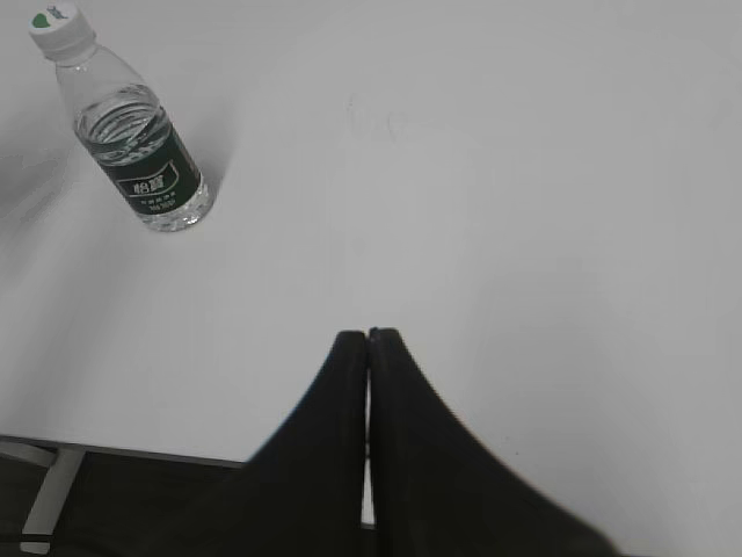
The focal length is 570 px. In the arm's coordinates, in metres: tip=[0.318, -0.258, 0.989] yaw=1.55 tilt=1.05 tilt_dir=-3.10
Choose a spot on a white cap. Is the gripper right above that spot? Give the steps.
White cap: at (60, 29)
Where the gripper would land: (406, 550)
Error right in the image ≈ -0.166 m
Error up in the image ≈ 0.233 m
Image right, in the arm's axes = (cos(yaw), sin(yaw)) = (cos(1.55), sin(1.55)) = (0.021, 1.000)
Image up, in the arm's axes = (-sin(yaw), cos(yaw)) = (-1.000, 0.021)
Move = error right · image right + error up · image up = -0.166 · (0.021, 1.000) + 0.233 · (-1.000, 0.021) = (-0.236, -0.161) m
Goal = tip + move = (0.318, -0.258) + (-0.236, -0.161) = (0.082, -0.419) m
Length of the move = √((-0.236)² + (-0.161)²) = 0.286 m
Lined up (within 0.02 m)? 0.286 ≥ 0.02, so no
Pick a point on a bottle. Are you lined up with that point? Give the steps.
Bottle: at (122, 124)
Where the gripper would land: (406, 550)
Error right in the image ≈ -0.159 m
Error up in the image ≈ 0.226 m
Image right, in the arm's axes = (cos(yaw), sin(yaw)) = (cos(1.55), sin(1.55)) = (0.021, 1.000)
Image up, in the arm's axes = (-sin(yaw), cos(yaw)) = (-1.000, 0.021)
Move = error right · image right + error up · image up = -0.159 · (0.021, 1.000) + 0.226 · (-1.000, 0.021) = (-0.229, -0.154) m
Goal = tip + move = (0.318, -0.258) + (-0.229, -0.154) = (0.089, -0.412) m
Length of the move = √((-0.229)² + (-0.154)²) = 0.276 m
Lined up (within 0.02 m)? 0.276 ≥ 0.02, so no
